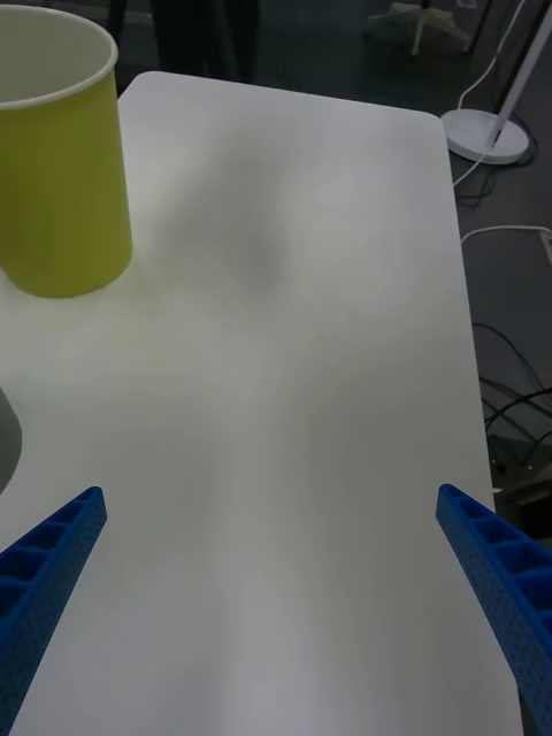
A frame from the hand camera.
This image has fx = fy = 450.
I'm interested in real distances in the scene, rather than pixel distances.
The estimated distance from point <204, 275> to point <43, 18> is 29.1 centimetres.
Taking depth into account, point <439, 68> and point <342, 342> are 326.3 centimetres apart.
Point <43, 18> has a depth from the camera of 43.2 centimetres.
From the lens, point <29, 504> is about 39.6 centimetres away.
